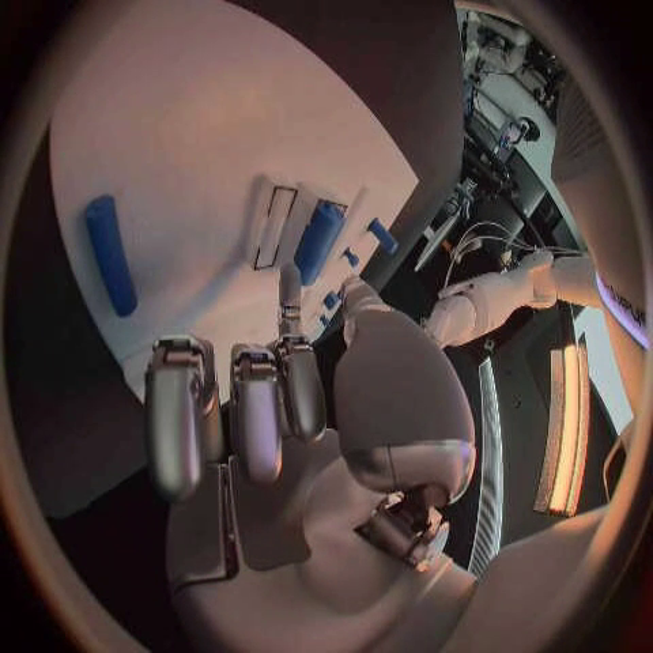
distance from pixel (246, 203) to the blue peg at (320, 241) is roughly 59mm
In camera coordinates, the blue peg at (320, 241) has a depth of 136mm.
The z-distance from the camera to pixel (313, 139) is 98mm.
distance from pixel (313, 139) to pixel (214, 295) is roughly 119mm
